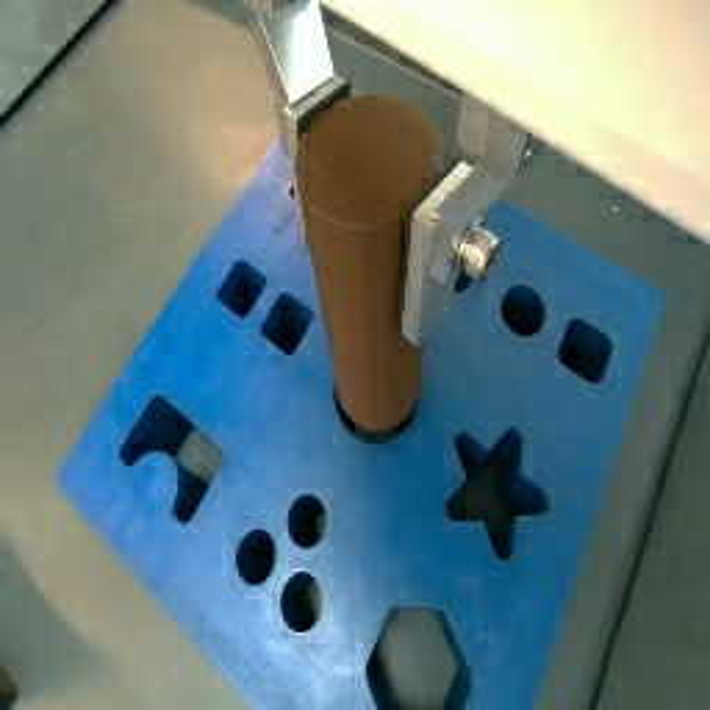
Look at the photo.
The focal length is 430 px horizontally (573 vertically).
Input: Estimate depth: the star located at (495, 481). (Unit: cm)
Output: Close to 23.8 centimetres.
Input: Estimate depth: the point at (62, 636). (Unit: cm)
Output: Close to 24.3 centimetres.
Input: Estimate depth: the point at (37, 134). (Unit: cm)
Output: Close to 37.9 centimetres.
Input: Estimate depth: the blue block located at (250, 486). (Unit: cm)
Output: Close to 20.8 centimetres.
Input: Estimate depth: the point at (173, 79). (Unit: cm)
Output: Close to 38.5 centimetres.
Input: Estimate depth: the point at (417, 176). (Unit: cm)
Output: Close to 11.2 centimetres.
